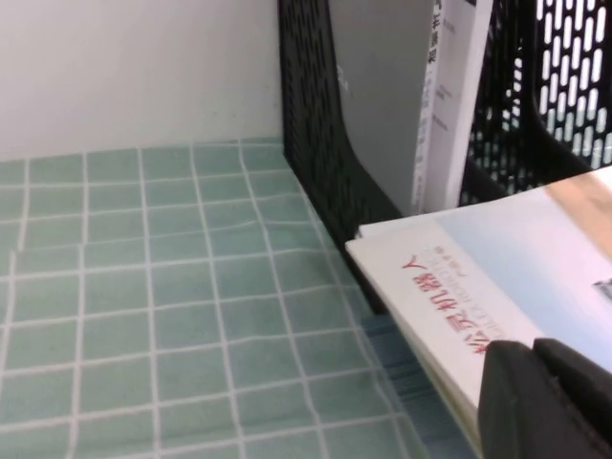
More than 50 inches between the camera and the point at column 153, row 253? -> No.
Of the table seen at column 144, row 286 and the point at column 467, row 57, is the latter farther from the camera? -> No.
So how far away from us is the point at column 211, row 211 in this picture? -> 21.3 inches.
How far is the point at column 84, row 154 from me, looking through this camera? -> 22.9 inches.
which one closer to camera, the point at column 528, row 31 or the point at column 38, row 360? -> The point at column 38, row 360.
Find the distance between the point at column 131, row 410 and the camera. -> 14.8 inches.
